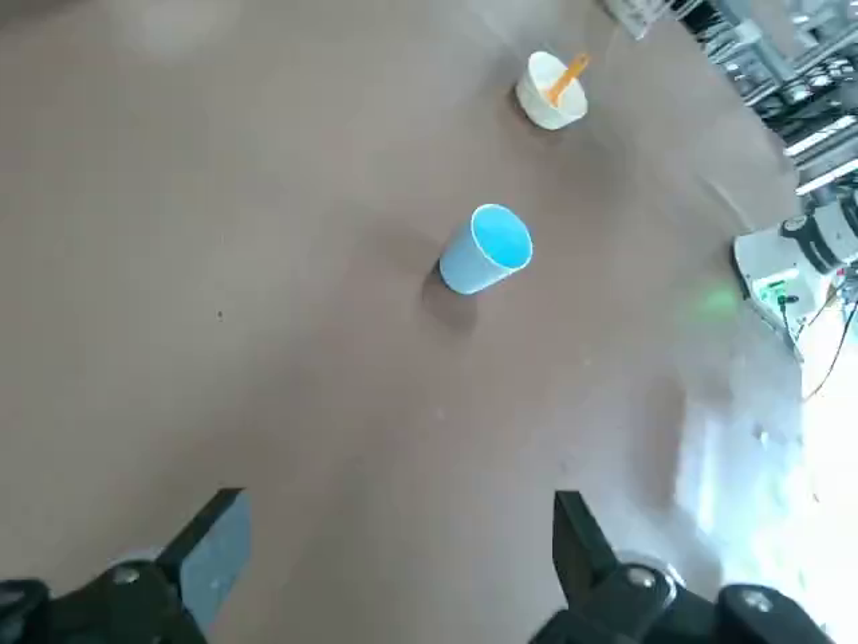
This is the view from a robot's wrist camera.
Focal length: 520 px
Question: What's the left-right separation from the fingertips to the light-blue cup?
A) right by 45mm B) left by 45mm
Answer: A)

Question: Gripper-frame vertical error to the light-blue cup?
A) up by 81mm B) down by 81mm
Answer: A)

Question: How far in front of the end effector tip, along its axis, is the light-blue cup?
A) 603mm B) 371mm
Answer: B)

